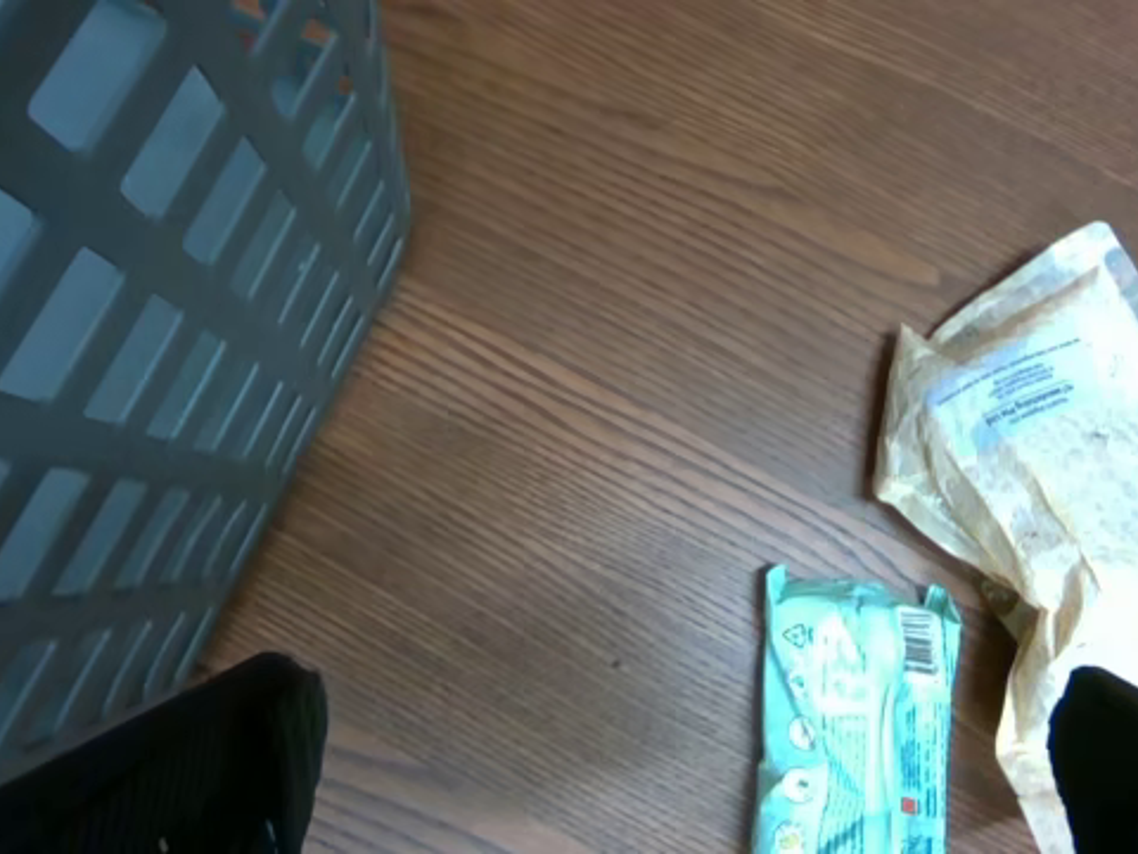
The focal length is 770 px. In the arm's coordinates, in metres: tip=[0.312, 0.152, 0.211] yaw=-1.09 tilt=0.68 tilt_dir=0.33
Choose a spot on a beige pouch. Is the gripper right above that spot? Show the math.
Beige pouch: pixel (1072, 466)
Spot straight below the gripper: (610, 628)
Error right in the image ≈ 0.171 m
Error up in the image ≈ 0.061 m
Image right, in the arm's axes = (cos(yaw), sin(yaw)) = (cos(-1.09), sin(-1.09)) = (0.462, -0.887)
Image up, in the arm's axes = (-sin(yaw), cos(yaw)) = (0.887, 0.462)
Move = error right × image right + error up × image up = 0.171 × (0.462, -0.887) + 0.061 × (0.887, 0.462) = (0.133, -0.123) m
Goal = tip + move = (0.312, 0.152) + (0.133, -0.123) = (0.445, 0.029) m
Distance to move = √(0.133² + (-0.123)²) = 0.181 m
Lined up (within 0.02 m)? 0.181 ≥ 0.02, so no
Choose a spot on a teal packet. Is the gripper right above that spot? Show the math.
Teal packet: pixel (861, 648)
Spot straight below the gripper: (610, 628)
Error right in the image ≈ 0.096 m
Error up in the image ≈ -0.007 m
Image right, in the arm's axes = (cos(yaw), sin(yaw)) = (cos(-1.09), sin(-1.09)) = (0.462, -0.887)
Image up, in the arm's axes = (-sin(yaw), cos(yaw)) = (0.887, 0.462)
Move = error right × image right + error up × image up = 0.096 × (0.462, -0.887) + (-0.007) × (0.887, 0.462) = (0.038, -0.088) m
Goal = tip + move = (0.312, 0.152) + (0.038, -0.088) = (0.350, 0.064) m
Distance to move = √(0.038² + (-0.088)²) = 0.096 m
Lined up (within 0.02 m)? 0.096 ≥ 0.02, so no
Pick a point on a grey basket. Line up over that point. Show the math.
Grey basket: pixel (167, 212)
Spot straight below the gripper: (610, 628)
Error right in the image ≈ -0.092 m
Error up in the image ≈ 0.083 m
Image right, in the arm's axes = (cos(yaw), sin(yaw)) = (cos(-1.09), sin(-1.09)) = (0.462, -0.887)
Image up, in the arm's axes = (-sin(yaw), cos(yaw)) = (0.887, 0.462)
Move = error right × image right + error up × image up = -0.092 × (0.462, -0.887) + 0.083 × (0.887, 0.462) = (0.031, 0.120) m
Goal = tip + move = (0.312, 0.152) + (0.031, 0.120) = (0.343, 0.272) m
Distance to move = √(0.031² + 0.120²) = 0.124 m
Lined up to begin with (within 0.02 m)? 0.124 ≥ 0.02, so no
